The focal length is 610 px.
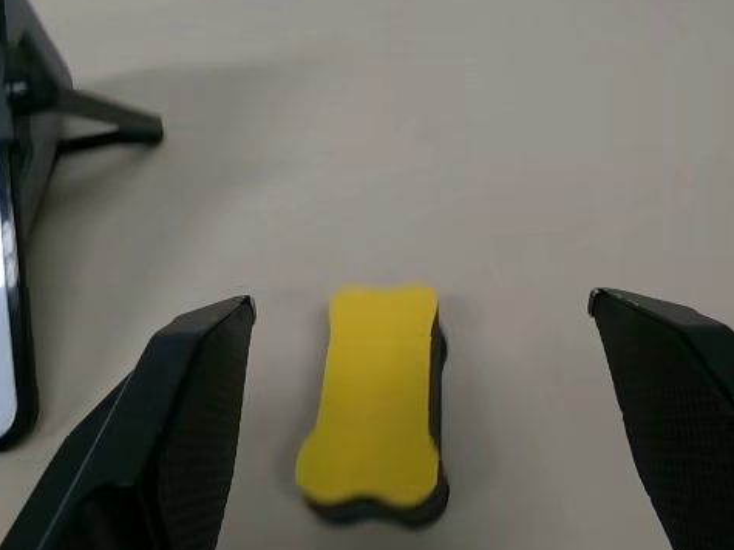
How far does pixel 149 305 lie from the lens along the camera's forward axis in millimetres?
219

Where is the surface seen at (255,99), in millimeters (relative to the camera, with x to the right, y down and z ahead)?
(-55, -87, 301)

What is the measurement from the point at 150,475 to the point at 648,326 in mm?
67

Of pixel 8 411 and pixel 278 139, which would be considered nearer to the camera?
pixel 8 411

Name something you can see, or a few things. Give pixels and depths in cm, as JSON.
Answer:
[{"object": "eraser", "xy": [376, 402], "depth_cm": 16.8}]

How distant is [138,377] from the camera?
0.070 meters

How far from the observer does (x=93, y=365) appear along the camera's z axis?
0.206 metres

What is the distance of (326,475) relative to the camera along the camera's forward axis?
0.512ft

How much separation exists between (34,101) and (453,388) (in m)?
0.160

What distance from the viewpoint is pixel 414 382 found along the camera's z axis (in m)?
0.170

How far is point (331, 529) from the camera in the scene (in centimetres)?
16.4

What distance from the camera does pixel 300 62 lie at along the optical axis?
322mm

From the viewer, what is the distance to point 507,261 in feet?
0.706

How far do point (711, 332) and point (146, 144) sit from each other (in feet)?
0.860

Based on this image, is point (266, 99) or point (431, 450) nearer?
point (431, 450)

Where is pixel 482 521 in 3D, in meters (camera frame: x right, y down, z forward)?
(0.030, 0.064, 0.159)

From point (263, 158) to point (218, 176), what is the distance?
0.070 feet
